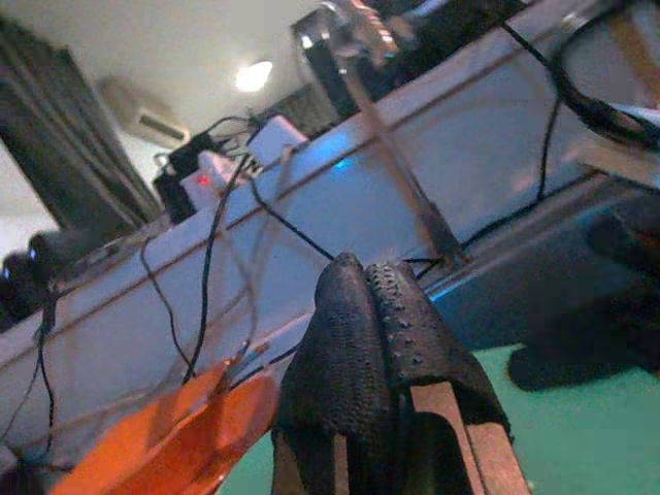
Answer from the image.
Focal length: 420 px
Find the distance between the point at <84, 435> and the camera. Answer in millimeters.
624
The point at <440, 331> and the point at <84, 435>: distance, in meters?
0.732
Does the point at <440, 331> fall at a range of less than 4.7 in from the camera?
Yep
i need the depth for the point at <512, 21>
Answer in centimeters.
53.6
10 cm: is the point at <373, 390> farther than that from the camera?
Nope
